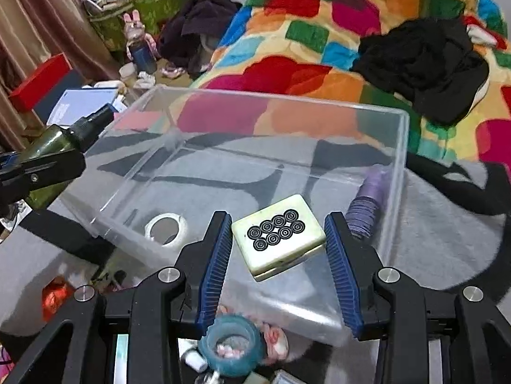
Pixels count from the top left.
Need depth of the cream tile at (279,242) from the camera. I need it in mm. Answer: Roughly 111mm.
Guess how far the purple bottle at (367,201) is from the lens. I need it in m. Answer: Estimated at 0.203m.
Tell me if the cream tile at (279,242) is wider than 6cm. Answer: no
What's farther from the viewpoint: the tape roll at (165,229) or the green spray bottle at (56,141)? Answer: The tape roll sits farther back.
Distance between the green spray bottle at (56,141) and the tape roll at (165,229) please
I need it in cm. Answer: They're about 10.9cm apart.
